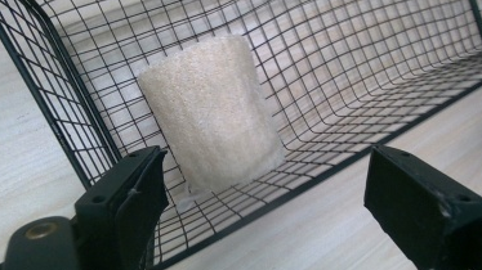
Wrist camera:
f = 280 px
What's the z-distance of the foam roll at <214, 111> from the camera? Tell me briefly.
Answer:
Relative to the camera, the foam roll at <214, 111> sits at a depth of 0.141 m.
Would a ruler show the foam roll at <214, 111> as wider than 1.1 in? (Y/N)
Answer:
Y
